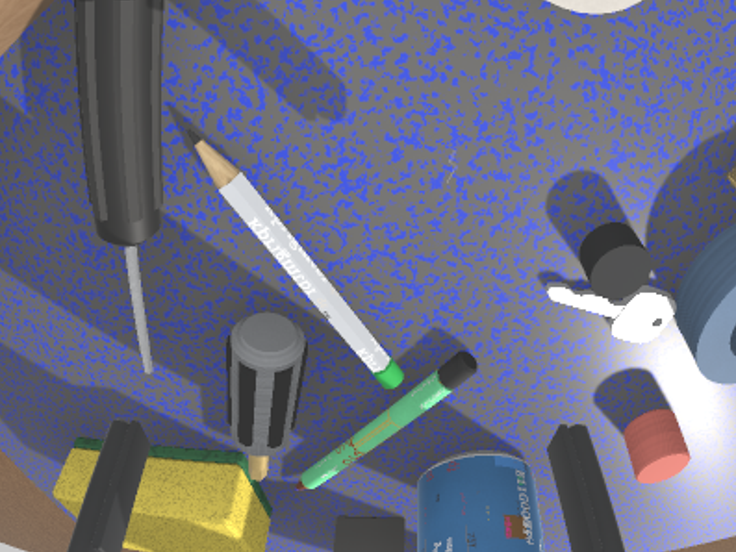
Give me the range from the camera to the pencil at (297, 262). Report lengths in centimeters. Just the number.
13.0
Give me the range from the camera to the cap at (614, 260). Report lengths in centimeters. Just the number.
11.4
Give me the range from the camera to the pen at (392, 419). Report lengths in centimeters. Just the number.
17.1
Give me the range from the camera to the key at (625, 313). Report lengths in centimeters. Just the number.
13.6
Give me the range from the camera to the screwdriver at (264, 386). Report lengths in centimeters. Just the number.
14.1
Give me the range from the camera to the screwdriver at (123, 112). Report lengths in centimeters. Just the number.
9.4
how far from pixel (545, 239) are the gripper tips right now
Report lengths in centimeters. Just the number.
7.5
